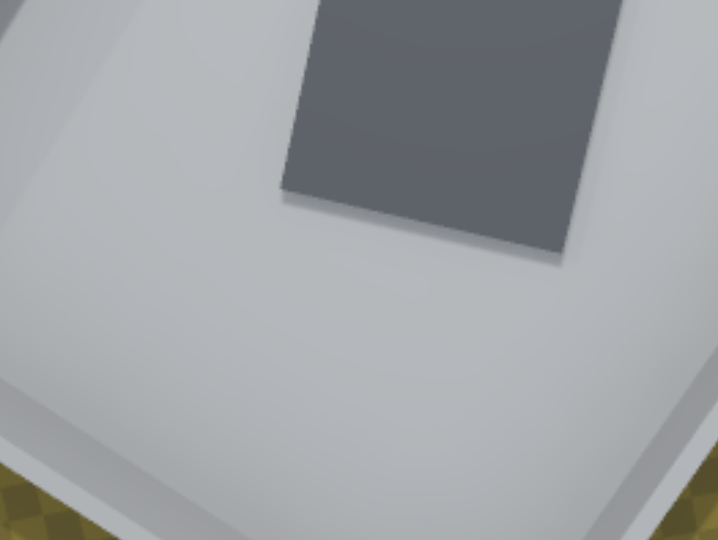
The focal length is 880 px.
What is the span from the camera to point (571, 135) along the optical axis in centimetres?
18.4

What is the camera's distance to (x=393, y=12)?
188mm

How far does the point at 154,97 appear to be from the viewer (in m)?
0.200

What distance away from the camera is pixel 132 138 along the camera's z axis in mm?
202

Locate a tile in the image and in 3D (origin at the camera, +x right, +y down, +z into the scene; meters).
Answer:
[453, 75], at (0.020, -0.042, 0.187)

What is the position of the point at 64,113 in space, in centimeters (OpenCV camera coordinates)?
(-6.3, -3.4, 20.3)

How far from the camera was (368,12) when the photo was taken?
189 millimetres

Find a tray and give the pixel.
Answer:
(365,357)

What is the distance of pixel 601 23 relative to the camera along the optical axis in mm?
181

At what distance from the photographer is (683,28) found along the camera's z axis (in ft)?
0.594

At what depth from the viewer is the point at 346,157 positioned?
192mm
